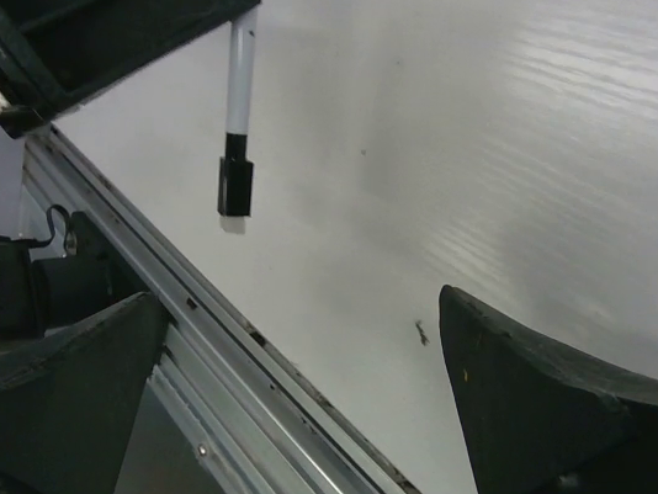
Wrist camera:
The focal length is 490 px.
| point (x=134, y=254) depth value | 41.5 centimetres |
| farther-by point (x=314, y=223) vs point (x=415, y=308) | 4.1 centimetres |
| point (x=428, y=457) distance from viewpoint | 22.9 centimetres |
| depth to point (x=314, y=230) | 26.9 centimetres |
